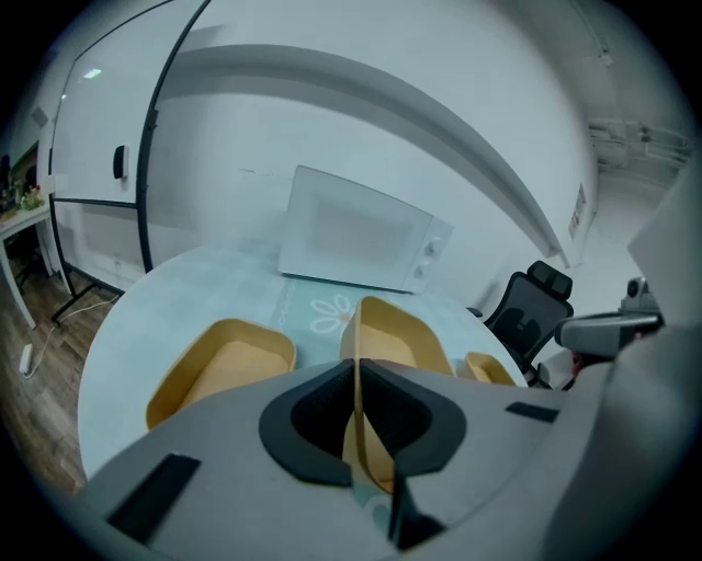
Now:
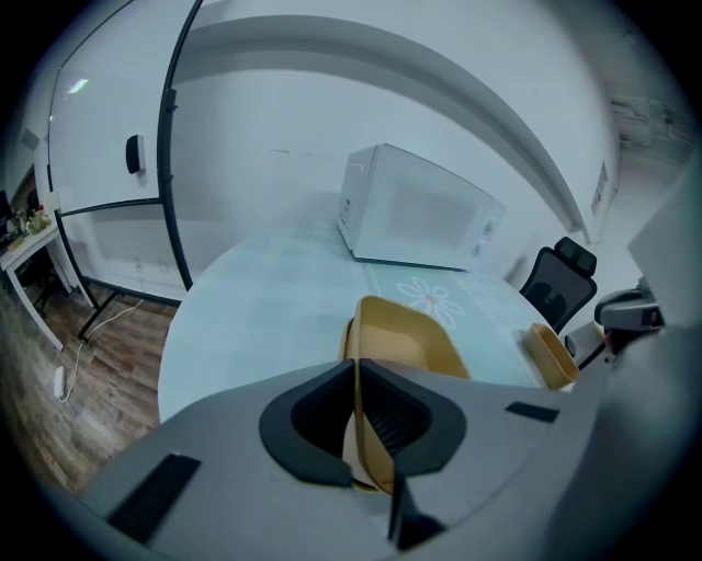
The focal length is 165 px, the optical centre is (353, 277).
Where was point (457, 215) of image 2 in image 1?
[389, 234]
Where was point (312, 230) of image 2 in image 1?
[259, 246]
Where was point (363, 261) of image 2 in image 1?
[290, 276]
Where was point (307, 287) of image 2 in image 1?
[221, 294]
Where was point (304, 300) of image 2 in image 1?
[212, 305]
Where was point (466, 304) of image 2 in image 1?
hidden
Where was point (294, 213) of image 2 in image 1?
[255, 229]
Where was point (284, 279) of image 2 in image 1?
[206, 286]
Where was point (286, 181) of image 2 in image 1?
[250, 198]
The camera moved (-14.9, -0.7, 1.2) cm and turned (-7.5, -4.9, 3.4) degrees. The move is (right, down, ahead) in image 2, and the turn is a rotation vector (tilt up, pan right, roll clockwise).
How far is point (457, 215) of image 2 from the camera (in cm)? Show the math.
Match in image 1: (389, 234)
Lens distortion: too large to triangulate
Estimated depth ≈ 36.4 cm
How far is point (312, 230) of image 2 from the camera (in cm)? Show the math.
Match in image 1: (259, 246)
Lens distortion: too large to triangulate
Estimated depth ≈ 50.1 cm
